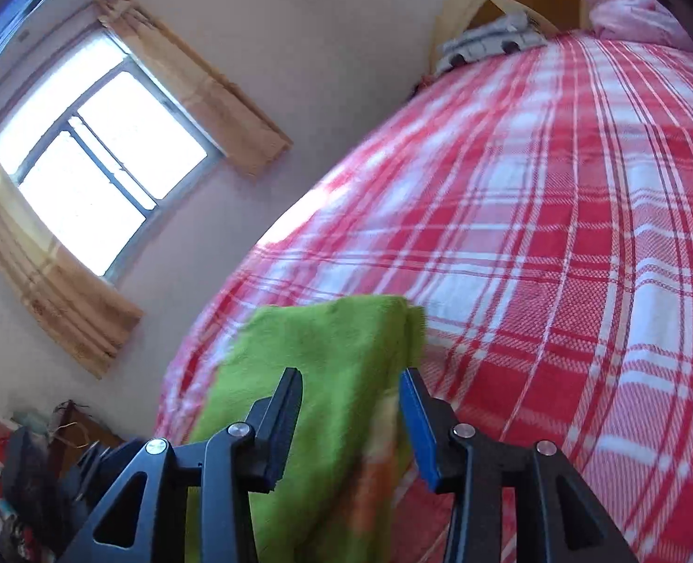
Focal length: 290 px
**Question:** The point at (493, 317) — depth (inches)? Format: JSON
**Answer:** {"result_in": 6.5}

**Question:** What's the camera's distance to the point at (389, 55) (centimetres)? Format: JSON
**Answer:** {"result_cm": 146.9}

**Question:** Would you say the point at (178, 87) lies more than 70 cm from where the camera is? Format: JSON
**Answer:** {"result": true}

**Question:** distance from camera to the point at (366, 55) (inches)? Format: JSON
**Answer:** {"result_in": 61.0}

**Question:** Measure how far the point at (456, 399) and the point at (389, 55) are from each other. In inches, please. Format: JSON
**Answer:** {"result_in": 82.0}

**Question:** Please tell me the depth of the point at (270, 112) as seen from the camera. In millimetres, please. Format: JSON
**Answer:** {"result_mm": 1345}

